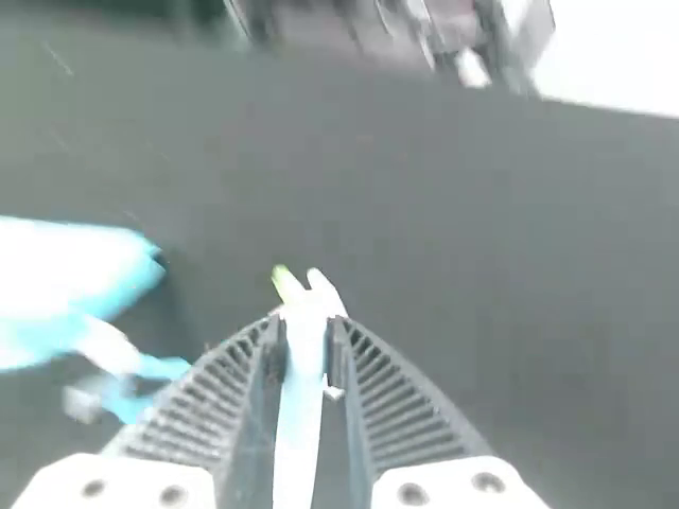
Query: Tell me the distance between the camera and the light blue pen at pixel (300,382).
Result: 131 mm
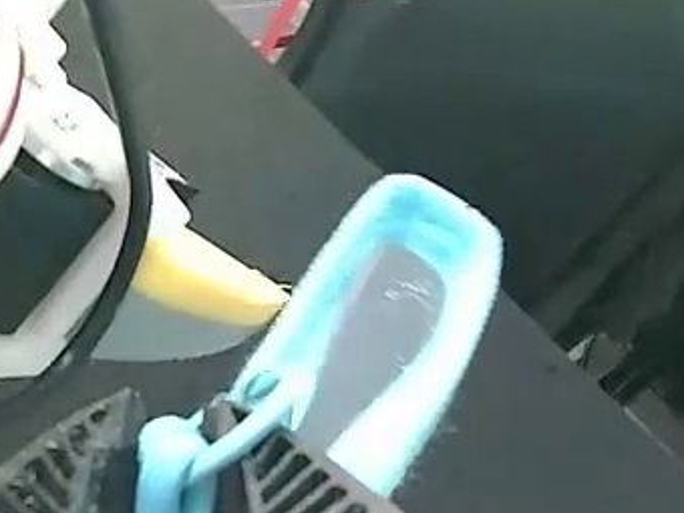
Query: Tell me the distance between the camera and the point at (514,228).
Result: 724 mm
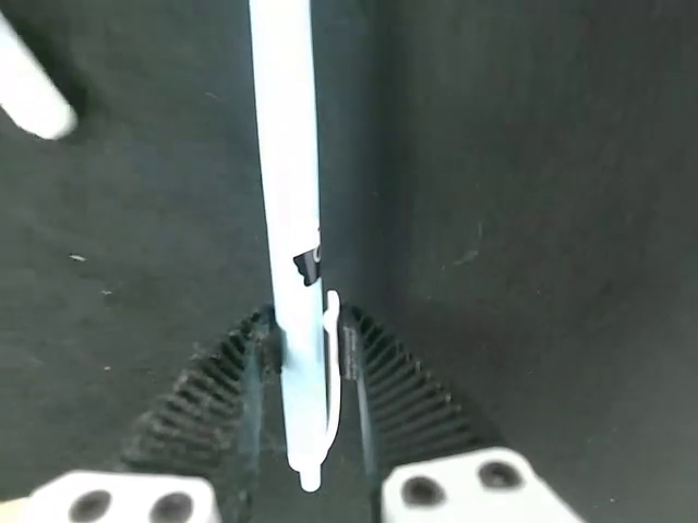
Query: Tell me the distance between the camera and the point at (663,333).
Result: 178 mm
